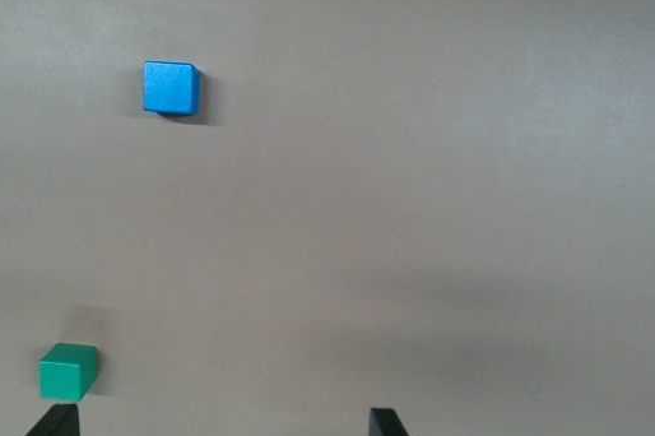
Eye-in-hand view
Measured horizontally, which side edge of the photo is a shorter distance from the green cube at [70, 365]: left or right?
1. right
2. left
Answer:
2.
Of the two upright gridlines in a rule-of-thirds overlay, which one, left or right, is closer to the blue block at [170, 82]?
1. right
2. left
Answer:
2.
If the green cube at [70, 365] were shoved sideways into the blue block at [170, 82], which side of the green cube at [70, 365] would take the hit, left or right, as the camera sees it?
1. left
2. right
Answer:
2.
